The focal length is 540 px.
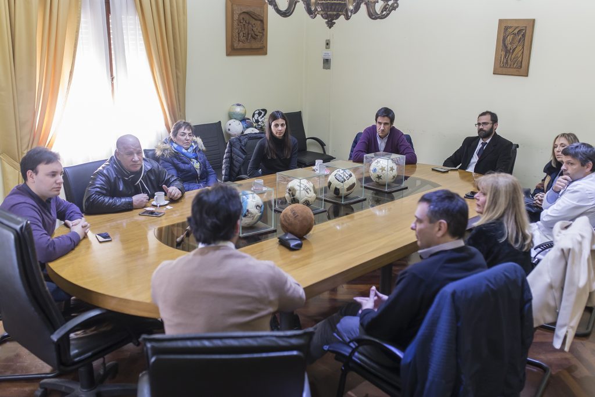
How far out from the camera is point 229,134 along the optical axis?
6.39 metres

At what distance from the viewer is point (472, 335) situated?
198 cm

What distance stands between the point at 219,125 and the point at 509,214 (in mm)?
4166

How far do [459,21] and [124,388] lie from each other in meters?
4.80

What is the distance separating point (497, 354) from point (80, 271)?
1883 mm

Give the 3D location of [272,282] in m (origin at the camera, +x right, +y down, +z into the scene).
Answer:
(-0.09, 0.30, 1.95)

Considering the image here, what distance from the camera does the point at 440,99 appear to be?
594 cm

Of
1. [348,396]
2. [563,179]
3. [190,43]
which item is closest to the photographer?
[348,396]

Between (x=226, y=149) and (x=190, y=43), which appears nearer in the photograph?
(x=226, y=149)

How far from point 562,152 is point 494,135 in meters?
1.50

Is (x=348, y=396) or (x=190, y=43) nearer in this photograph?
(x=348, y=396)

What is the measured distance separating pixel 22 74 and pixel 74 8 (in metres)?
0.77

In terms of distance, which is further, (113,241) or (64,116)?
(64,116)

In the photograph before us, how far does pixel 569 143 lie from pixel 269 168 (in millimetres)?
2531

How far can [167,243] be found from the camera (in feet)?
9.53

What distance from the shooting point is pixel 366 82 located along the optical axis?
658 cm

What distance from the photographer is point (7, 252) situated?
2.19m

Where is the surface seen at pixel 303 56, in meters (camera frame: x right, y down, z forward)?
(0.08, -1.89, 7.12)

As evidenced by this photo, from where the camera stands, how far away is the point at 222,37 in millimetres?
6168

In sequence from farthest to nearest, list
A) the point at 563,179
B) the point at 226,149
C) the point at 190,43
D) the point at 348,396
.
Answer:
the point at 190,43
the point at 226,149
the point at 563,179
the point at 348,396

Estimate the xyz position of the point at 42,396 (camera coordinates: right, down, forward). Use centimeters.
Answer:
(-133, 103, 279)

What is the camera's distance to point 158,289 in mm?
1963

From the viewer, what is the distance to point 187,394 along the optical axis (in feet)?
5.49
